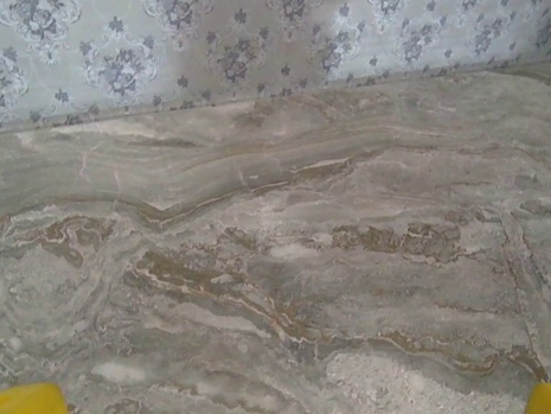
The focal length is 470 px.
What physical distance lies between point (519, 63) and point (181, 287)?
61.1 cm

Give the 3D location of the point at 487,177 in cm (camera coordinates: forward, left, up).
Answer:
(47.5, -21.9, 3.0)

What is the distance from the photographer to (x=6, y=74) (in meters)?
0.414

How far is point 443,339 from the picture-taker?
0.340 meters

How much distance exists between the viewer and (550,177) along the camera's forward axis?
488 millimetres

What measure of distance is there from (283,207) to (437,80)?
0.310 meters

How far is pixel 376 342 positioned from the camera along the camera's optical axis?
0.332 metres

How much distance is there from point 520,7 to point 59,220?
0.601 m

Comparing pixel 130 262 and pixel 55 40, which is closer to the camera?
pixel 130 262

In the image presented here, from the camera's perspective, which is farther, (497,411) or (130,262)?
(130,262)

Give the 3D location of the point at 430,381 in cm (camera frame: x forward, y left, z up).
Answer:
(31.6, -10.9, -12.2)

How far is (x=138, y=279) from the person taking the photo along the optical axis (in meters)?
0.343

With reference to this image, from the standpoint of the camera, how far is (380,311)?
1.148 ft

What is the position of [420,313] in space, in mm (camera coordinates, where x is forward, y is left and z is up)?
(353, -112, -83)

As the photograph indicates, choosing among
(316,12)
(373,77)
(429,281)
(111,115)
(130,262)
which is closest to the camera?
(130,262)

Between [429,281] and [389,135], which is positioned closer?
[429,281]

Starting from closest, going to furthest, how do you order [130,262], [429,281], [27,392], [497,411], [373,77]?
[27,392]
[497,411]
[130,262]
[429,281]
[373,77]

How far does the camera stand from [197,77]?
0.491 meters

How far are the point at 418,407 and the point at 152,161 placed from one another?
0.299 meters

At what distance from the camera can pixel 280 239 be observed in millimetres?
385

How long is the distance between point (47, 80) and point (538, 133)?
526mm

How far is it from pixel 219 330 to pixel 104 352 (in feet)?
0.252

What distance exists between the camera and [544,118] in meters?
0.565
